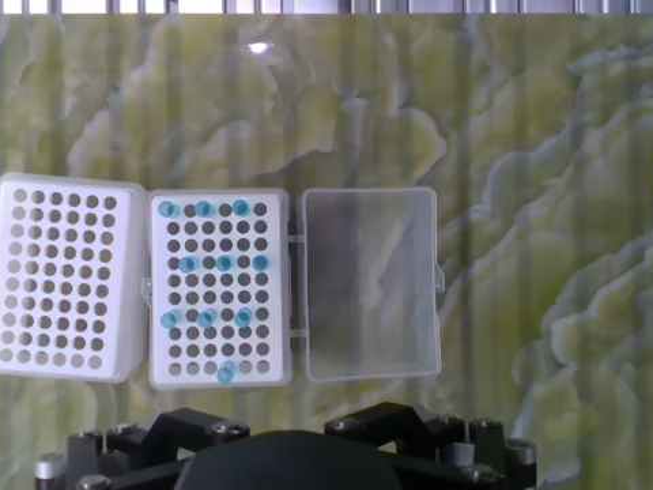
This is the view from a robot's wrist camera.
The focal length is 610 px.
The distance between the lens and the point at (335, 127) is 43.0 centimeters.
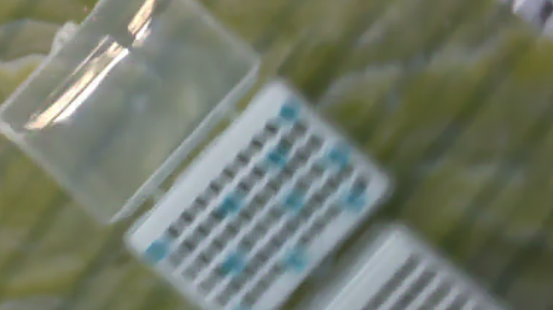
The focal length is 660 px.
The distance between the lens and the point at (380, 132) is 39.2 centimeters.
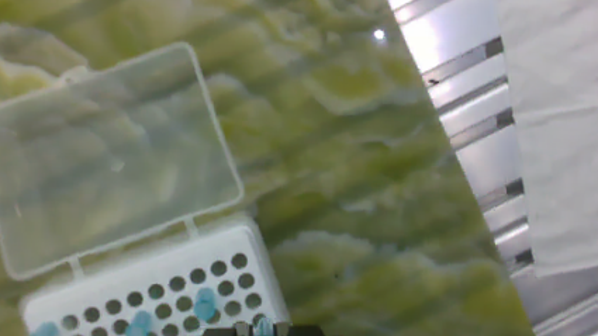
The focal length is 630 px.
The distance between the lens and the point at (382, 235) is 36.7 centimeters.
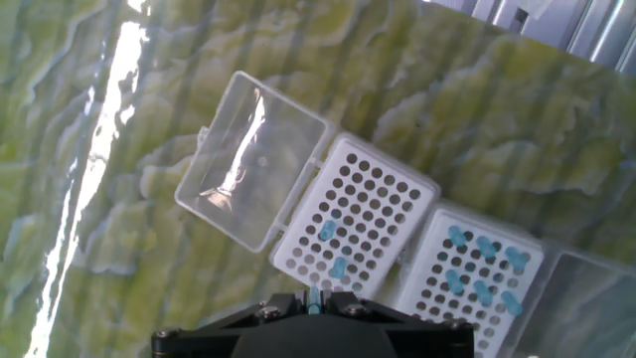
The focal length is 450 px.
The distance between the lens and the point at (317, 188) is 33.3 centimeters.
